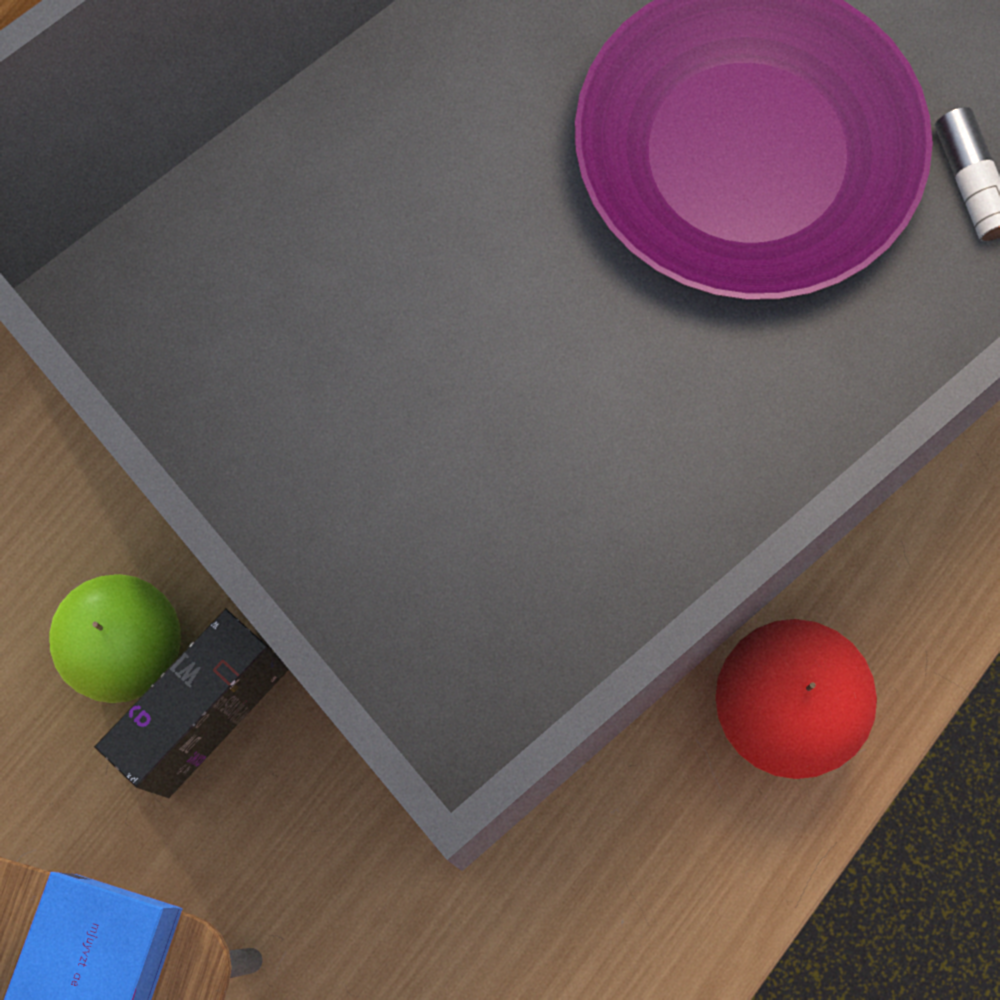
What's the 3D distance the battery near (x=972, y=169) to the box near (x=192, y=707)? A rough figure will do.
0.49 m

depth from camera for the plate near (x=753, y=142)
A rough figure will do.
0.85 m

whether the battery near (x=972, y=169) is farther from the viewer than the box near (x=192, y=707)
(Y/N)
Y

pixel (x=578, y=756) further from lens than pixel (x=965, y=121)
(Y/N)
N

